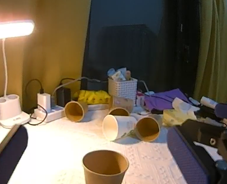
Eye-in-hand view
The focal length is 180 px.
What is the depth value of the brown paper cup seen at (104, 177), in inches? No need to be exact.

9 in

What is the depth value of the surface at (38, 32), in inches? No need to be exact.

22 in

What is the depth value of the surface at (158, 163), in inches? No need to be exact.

16 in

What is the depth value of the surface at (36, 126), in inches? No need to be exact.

21 in

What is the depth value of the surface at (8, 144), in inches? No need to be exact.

3 in

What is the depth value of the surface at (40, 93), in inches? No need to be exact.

23 in

